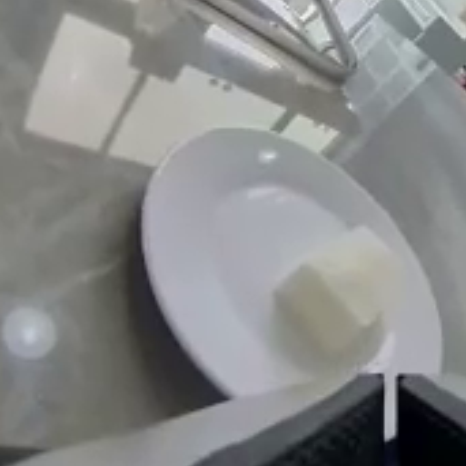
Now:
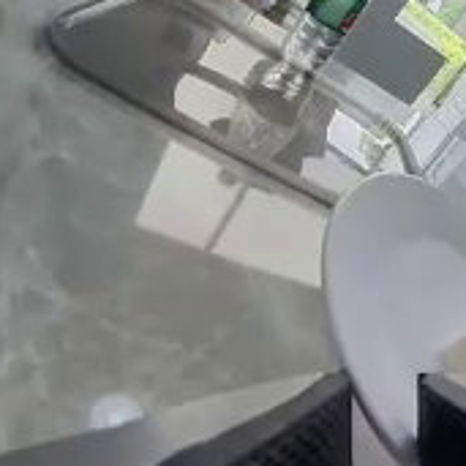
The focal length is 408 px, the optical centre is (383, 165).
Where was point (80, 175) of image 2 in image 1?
out of view
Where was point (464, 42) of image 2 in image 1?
out of view
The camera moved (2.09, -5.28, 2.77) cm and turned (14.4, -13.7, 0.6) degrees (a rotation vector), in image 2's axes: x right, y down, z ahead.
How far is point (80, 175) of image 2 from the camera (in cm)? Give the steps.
Same point in image 1: out of view, so can't triangulate
Estimated depth ≈ 18.5 cm
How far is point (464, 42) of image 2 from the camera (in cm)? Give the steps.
Same point in image 1: out of view, so can't triangulate
Estimated depth ≈ 418.2 cm
